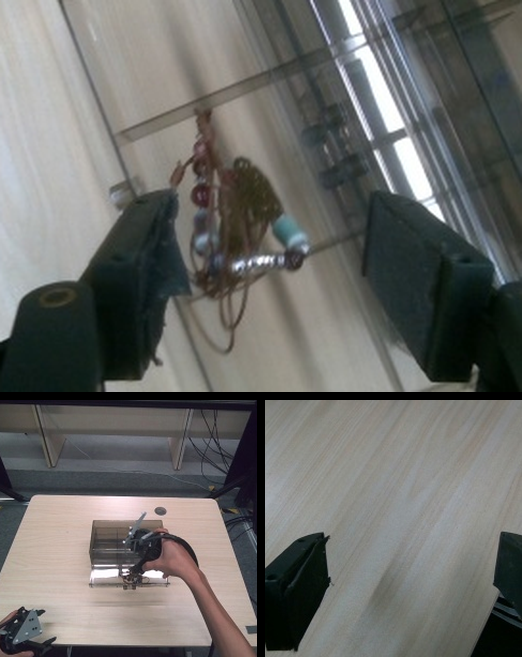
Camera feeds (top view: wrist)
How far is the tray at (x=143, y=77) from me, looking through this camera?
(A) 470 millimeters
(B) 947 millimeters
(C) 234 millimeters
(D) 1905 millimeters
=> C
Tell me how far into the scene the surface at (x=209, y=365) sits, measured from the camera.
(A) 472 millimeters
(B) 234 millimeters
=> B
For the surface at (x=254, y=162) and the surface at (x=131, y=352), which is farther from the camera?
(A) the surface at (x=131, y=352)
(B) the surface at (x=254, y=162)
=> B
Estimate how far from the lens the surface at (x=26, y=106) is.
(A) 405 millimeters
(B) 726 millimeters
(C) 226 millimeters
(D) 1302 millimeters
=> C
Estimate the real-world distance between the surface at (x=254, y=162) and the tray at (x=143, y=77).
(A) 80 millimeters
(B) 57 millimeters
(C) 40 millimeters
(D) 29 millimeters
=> A
